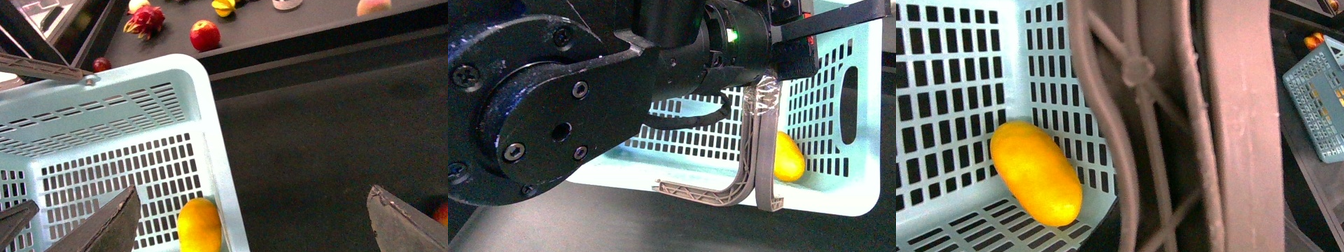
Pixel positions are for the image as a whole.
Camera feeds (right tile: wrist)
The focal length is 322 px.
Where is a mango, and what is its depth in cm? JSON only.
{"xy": [1036, 173], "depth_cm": 27.2}
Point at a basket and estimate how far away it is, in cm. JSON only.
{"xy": [941, 49], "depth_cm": 27.9}
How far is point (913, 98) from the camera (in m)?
0.262
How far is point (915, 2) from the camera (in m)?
0.261
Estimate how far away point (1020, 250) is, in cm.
24.5
